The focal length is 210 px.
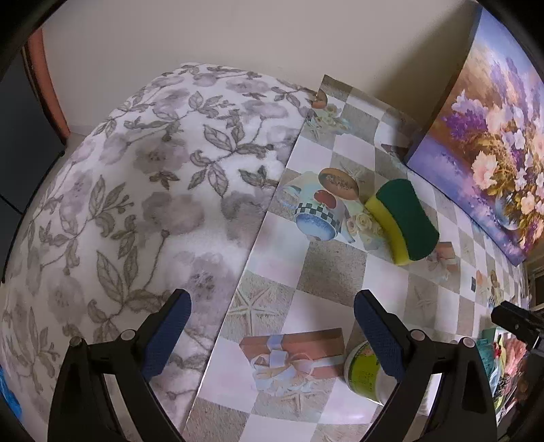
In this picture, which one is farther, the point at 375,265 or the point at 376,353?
the point at 375,265

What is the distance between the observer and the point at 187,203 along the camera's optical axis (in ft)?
0.630

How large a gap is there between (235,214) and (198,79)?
285 mm

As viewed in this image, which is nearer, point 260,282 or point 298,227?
point 260,282

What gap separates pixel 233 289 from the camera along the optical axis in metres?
0.170

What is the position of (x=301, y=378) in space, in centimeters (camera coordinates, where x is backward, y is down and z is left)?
(-14.9, 12.6, -2.7)

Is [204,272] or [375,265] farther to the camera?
[375,265]

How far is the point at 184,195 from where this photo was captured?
195 mm

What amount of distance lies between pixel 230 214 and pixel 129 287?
11.9cm

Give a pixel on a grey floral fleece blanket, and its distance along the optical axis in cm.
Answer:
(135, 190), 18.7 cm

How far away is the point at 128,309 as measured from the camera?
145 mm

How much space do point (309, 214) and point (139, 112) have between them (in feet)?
0.959

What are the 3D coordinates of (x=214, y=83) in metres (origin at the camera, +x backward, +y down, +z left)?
(-0.280, -0.256, 0.097)

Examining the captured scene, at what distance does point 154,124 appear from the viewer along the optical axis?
226 millimetres

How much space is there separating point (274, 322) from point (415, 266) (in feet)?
0.611

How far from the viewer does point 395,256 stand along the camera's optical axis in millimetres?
206

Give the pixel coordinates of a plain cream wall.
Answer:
(237, 34)

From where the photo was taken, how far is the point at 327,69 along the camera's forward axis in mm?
278

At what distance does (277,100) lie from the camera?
0.921 feet
